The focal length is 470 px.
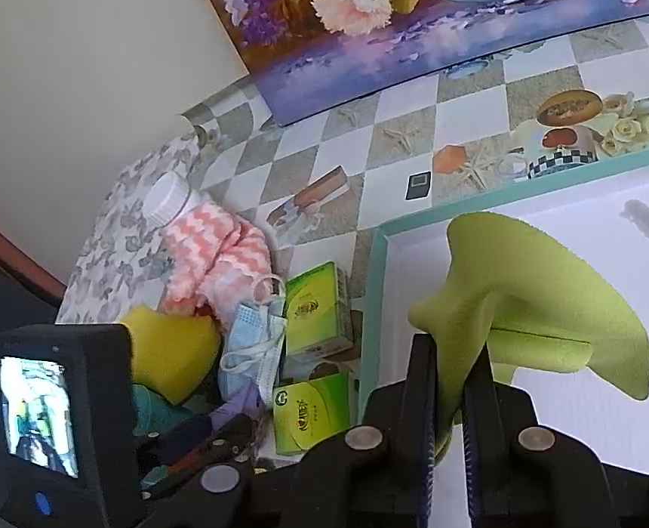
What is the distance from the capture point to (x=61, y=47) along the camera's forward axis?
0.66 m

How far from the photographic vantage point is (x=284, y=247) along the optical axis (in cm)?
42.3

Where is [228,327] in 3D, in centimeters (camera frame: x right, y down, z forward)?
(-7.7, 5.0, 36.0)

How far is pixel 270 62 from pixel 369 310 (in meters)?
0.33

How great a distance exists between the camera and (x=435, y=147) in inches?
14.51

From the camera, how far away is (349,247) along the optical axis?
1.224 feet

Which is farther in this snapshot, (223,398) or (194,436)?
(223,398)

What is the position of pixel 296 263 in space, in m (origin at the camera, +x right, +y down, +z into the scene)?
(-0.024, 0.000, 0.402)

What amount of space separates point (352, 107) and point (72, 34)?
0.54m

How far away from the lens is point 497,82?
0.36 m

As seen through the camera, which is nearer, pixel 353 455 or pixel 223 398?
pixel 353 455

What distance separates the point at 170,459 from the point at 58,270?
149.3 cm

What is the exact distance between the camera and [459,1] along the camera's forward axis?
36.3 cm

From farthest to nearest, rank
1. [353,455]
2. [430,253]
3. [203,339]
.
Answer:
1. [203,339]
2. [430,253]
3. [353,455]

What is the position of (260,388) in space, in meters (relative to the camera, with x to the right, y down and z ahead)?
(-0.047, 0.086, 0.317)

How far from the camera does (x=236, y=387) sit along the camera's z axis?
0.31 metres

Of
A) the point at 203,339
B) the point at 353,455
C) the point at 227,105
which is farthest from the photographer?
the point at 227,105

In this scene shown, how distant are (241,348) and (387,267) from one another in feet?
0.39

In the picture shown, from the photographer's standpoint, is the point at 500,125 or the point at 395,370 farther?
the point at 500,125

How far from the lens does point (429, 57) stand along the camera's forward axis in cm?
41.3

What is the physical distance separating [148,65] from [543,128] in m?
0.60

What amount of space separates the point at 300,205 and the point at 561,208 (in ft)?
0.81

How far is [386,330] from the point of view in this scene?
291 millimetres
